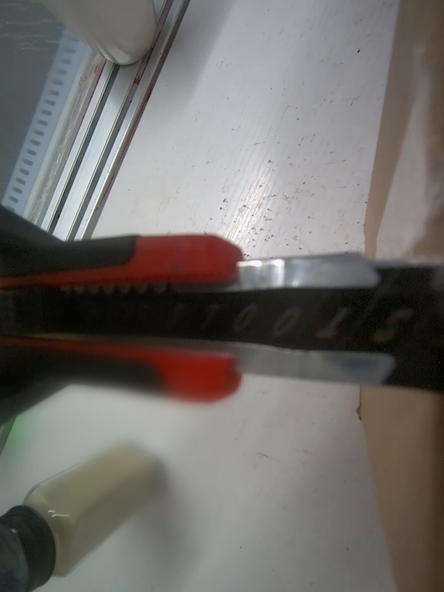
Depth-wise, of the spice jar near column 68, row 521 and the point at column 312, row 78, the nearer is the spice jar near column 68, row 521.
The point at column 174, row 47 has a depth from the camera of 265 mm.
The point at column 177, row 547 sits 215 mm from the camera.
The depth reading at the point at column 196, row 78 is 254 mm.
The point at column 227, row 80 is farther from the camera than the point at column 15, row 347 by 181 mm.
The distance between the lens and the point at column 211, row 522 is 207 mm.
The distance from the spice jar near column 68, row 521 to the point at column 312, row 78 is 332 mm.
